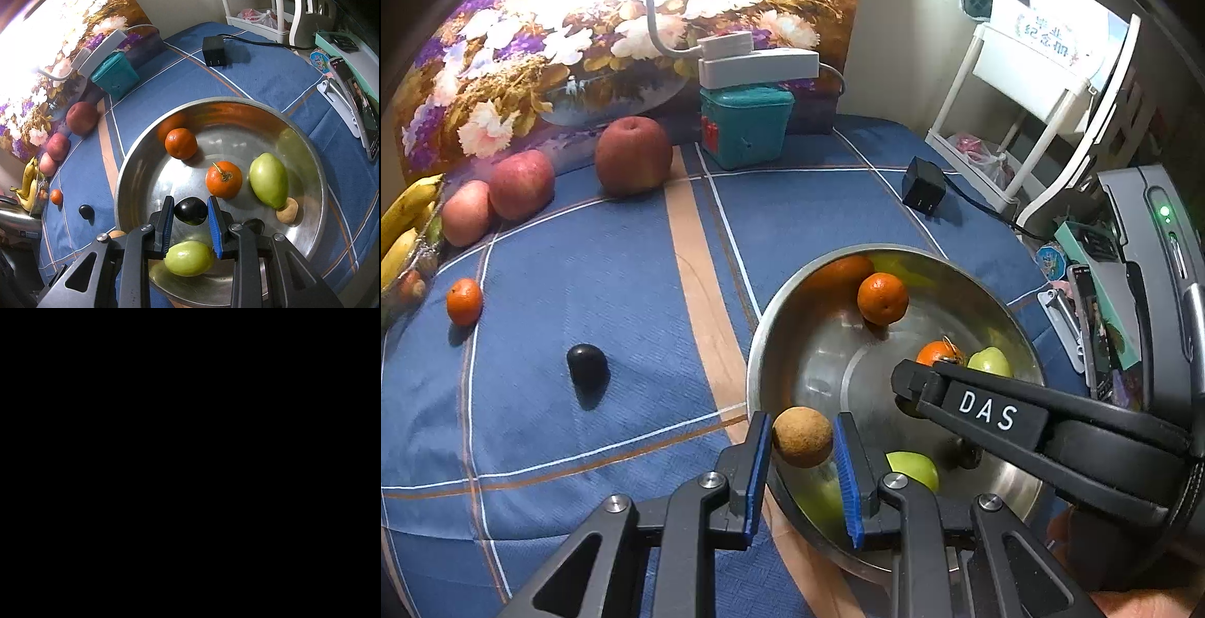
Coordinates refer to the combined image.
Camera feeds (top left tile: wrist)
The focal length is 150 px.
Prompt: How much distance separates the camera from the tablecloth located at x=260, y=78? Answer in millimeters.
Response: about 182 millimeters

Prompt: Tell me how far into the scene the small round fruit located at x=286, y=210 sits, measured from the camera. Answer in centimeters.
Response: about 11.0 centimeters

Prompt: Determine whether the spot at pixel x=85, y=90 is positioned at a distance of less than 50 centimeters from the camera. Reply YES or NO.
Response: YES

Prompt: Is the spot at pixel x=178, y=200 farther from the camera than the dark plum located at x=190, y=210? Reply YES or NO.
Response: YES

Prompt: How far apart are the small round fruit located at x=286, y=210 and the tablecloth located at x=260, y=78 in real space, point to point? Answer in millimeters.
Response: about 195 millimeters

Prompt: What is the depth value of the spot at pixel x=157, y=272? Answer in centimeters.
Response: about 12.7 centimeters

